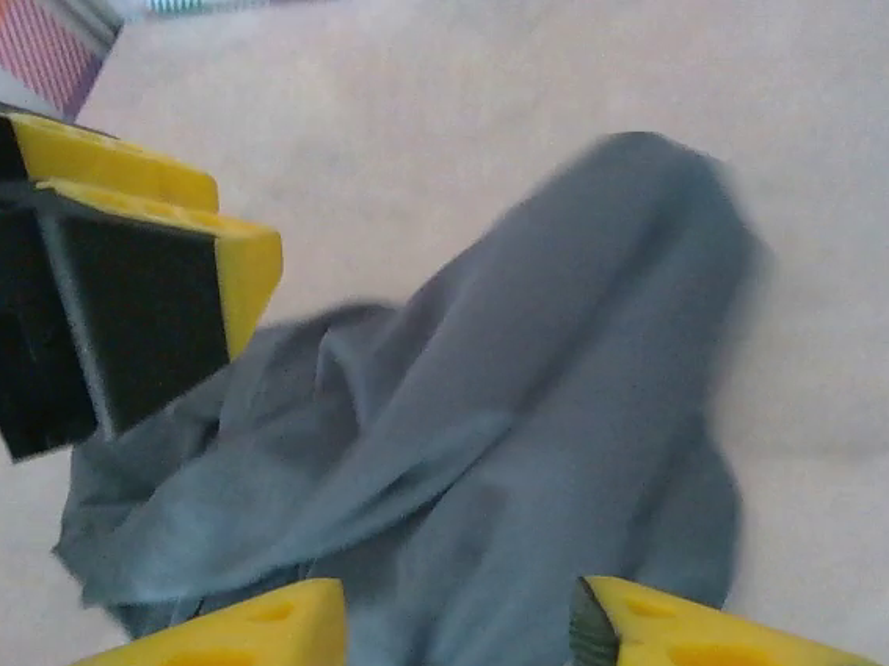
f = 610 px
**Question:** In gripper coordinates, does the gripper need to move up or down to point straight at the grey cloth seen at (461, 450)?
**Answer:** Down.

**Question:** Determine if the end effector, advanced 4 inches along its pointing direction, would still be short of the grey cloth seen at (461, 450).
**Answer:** Yes.

